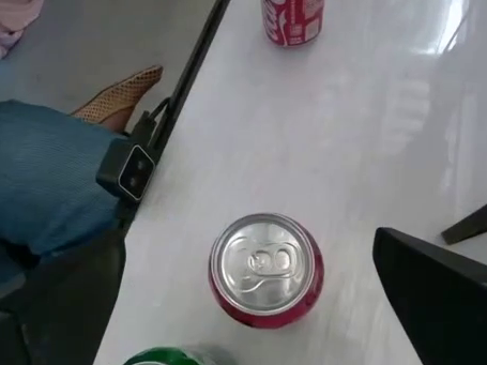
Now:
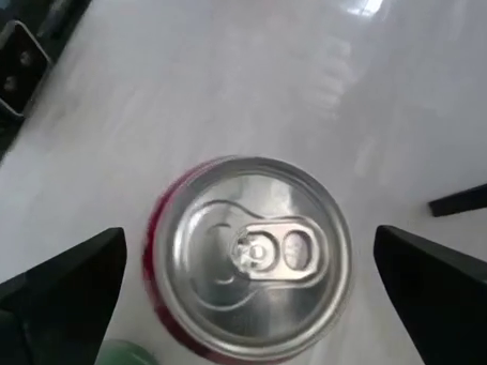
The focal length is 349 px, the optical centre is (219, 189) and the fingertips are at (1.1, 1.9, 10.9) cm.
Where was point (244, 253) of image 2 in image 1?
[254, 262]
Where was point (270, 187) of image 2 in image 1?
[268, 228]
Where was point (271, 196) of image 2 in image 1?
[268, 233]
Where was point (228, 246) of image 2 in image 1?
[247, 259]
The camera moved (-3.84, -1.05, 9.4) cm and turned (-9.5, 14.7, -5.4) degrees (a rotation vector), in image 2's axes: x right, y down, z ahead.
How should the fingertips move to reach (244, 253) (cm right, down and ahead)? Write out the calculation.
Same point in image 1: (254, 262)
Lens distortion: small
Without the rotation = (254, 262) rotated by (9.5, -14.7, 5.4) degrees = (160, 202)
Disparity in x = 160 - 244 = -84 px
Pixels from centre = 160 - 219 = -59 px
Depth = (focal length · move right - pixels from centre · move ahead) / disparity = (349 · (-3.84) - (-59) · 9.4) / (-84) = (-1340.16 - (-554.6)) / (-84) = -785.56 / (-84) = 9.4 cm
Right of the camera = (x - centre x) · depth / focal length = (244 - 219) · 9.4 / 349 = 0.7 cm
Down from the camera = (y - centre y) · depth / focal length = (253 - 189) · 9.4 / 349 = 1.7 cm
Offset = (right, down, depth) - fingertips = (0.7, 1.7, 9.4) - (1.1, 1.9, 10.9) = (-0.4, -0.2, -1.5) cm
If I closed now, would that point be between the fingertips? yes
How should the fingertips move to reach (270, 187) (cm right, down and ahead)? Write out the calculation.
Same point in image 1: (268, 228)
Lens distortion: small
Without the rotation = (268, 228) rotated by (9.5, -14.7, 5.4) degrees = (177, 170)
Disparity in x = 177 - 270 = -93 px
Pixels from centre = 177 - 219 = -42 px
Depth = (focal length · move right - pixels from centre · move ahead) / disparity = (349 · (-3.84) - (-42) · 9.4) / (-93) = (-1340.16 - (-394.8)) / (-93) = -945.36 / (-93) = 10.2 cm
Right of the camera = (x - centre x) · depth / focal length = (270 - 219) · 10.2 / 349 = 1.5 cm
Down from the camera = (y - centre y) · depth / focal length = (187 - 189) · 10.2 / 349 = -0.1 cm
Offset = (right, down, depth) - fingertips = (1.5, -0.1, 10.2) - (1.1, 1.9, 10.9) = (0.4, -2.0, -0.7) cm
If I closed now, would that point be between the fingertips? no
